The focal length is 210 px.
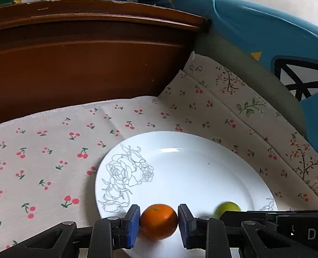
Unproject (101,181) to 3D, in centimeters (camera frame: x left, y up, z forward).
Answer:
(5.5, -4.8, 18.5)

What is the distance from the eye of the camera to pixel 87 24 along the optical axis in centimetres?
24.9

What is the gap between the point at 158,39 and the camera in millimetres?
322

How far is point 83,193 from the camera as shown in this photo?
0.188 metres

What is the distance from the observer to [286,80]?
0.769 feet

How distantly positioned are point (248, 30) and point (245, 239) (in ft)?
0.975

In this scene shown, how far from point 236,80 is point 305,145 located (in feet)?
0.455

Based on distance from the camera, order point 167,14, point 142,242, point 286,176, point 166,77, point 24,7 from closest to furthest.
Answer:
point 142,242 → point 24,7 → point 286,176 → point 167,14 → point 166,77

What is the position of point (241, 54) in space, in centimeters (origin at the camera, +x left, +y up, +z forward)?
(-12.7, 12.0, 29.2)

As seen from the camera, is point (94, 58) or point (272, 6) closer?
point (94, 58)

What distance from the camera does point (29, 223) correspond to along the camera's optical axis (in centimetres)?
14.4

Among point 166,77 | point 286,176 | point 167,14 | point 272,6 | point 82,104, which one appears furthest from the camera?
point 272,6

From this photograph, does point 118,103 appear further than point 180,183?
Yes

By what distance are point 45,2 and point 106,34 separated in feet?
0.343

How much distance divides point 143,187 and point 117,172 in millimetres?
32

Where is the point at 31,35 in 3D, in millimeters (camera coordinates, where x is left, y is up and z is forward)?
(165, 129, 214)

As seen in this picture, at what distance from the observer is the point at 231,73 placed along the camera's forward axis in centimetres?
30.1

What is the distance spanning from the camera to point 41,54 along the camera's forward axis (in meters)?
0.239

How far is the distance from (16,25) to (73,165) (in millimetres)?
196

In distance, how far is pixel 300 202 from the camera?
9.06 inches

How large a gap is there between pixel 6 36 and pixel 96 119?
0.181 m

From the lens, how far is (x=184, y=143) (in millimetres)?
275
